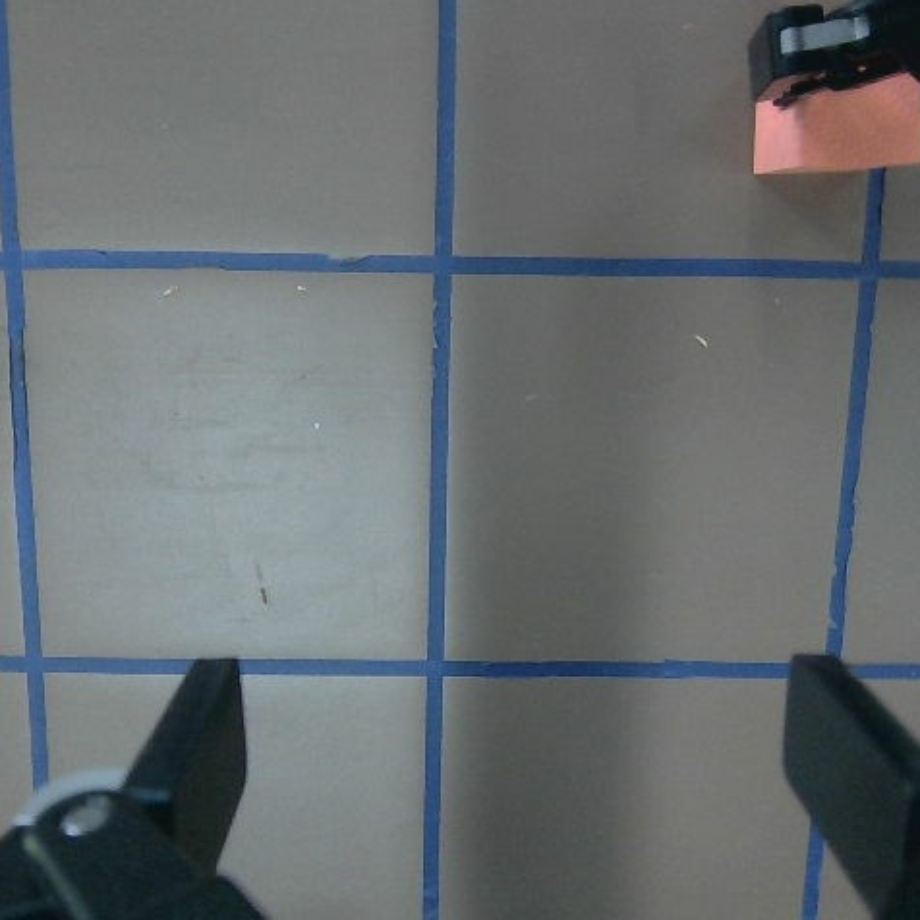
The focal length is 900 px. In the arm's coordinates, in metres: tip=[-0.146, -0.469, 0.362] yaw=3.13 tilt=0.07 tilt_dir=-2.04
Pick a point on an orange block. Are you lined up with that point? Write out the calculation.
Orange block: at (861, 128)
Spot straight below the gripper: (463, 431)
Offset right in the image ≈ 0.192 m
Offset up in the image ≈ 0.150 m
Image right, in the arm's axes = (cos(yaw), sin(yaw)) = (cos(3.13), sin(3.13)) = (-1.000, 0.012)
Image up, in the arm's axes = (-sin(yaw), cos(yaw)) = (-0.012, -1.000)
Move = offset right · image right + offset up · image up = 0.192 · (-1.000, 0.012) + 0.150 · (-0.012, -1.000) = (-0.194, -0.148) m
Goal = tip + move = (-0.146, -0.469) + (-0.194, -0.148) = (-0.340, -0.617) m
Length of the move = √((-0.194)² + (-0.148)²) = 0.244 m
Lined up (within 0.02 m)? 0.244 ≥ 0.02, so no
